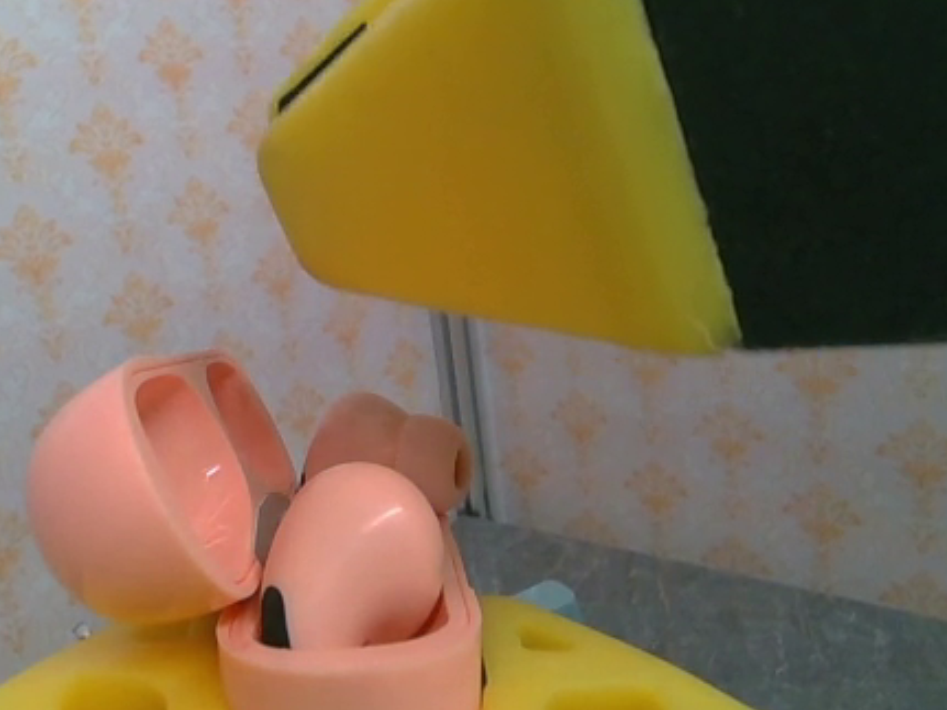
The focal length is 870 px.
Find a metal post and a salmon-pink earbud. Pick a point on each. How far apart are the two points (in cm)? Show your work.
Metal post: pixel (460, 346), depth ≈ 88.0 cm
Salmon-pink earbud: pixel (352, 577), depth ≈ 6.8 cm
Difference in the image plane ≈ 11.2 cm
Depth difference = 88.0 - 6.8 = 81.2 cm
Total distance = √(difference in the image plane² + depth difference²) = √(11.2² + 81.2²) = 82.0 cm
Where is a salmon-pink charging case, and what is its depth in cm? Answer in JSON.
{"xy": [132, 471], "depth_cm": 6.3}
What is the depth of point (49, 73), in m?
0.59
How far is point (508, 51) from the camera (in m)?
0.06
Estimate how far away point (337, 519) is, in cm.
7.0
